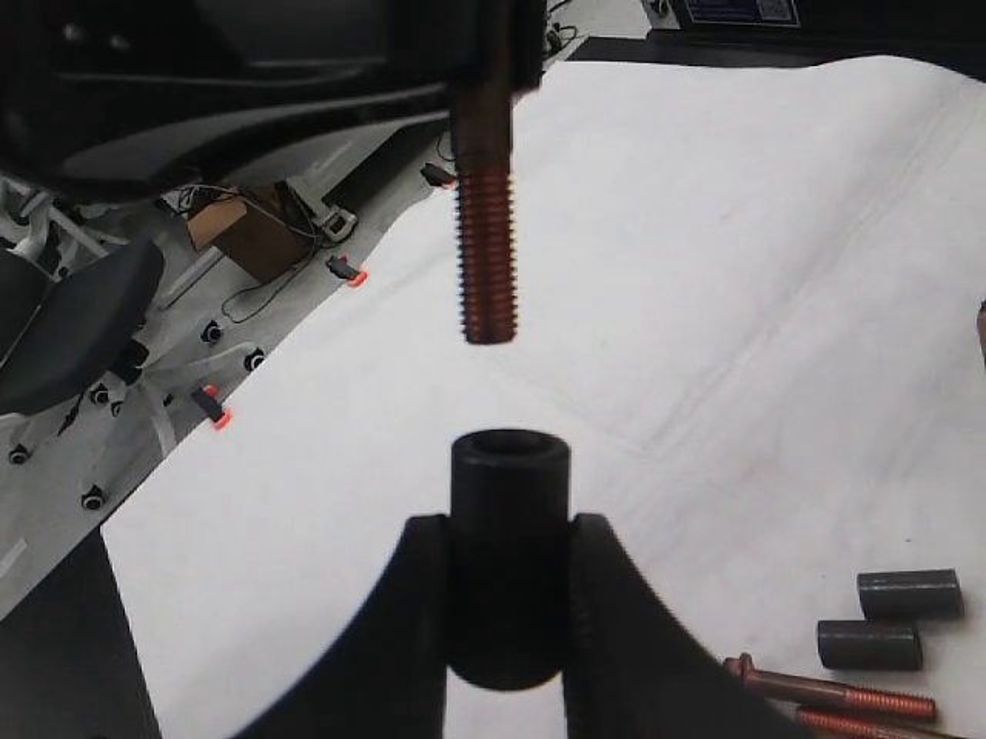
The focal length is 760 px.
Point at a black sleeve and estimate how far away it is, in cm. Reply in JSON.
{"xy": [509, 482], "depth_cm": 10.4}
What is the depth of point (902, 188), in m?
0.407
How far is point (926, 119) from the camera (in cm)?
42.7
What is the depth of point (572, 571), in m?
0.097
